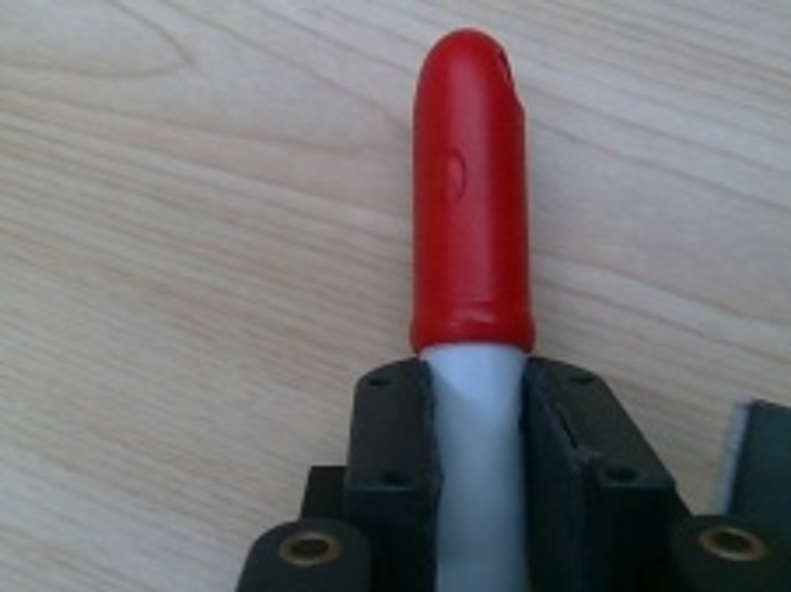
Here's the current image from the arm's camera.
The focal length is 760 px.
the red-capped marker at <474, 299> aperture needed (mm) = 13
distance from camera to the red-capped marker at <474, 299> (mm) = 89
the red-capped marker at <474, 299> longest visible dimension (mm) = 40
